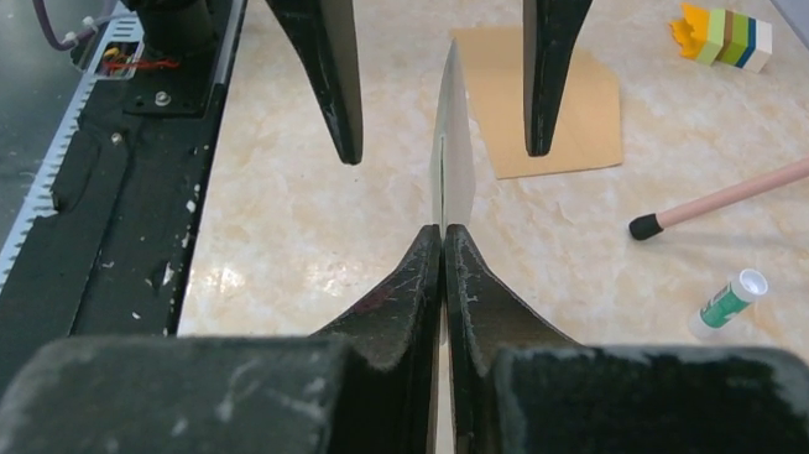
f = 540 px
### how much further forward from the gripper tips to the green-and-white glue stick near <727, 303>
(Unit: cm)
8.9 centimetres

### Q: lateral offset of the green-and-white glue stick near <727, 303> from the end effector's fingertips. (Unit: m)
Right 0.197 metres

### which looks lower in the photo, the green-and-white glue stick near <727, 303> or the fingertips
The green-and-white glue stick near <727, 303>

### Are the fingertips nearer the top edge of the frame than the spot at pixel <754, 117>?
No

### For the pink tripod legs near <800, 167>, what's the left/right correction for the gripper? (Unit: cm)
Right 26.3 centimetres

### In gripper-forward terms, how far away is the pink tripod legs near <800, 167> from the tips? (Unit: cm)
17.6 centimetres

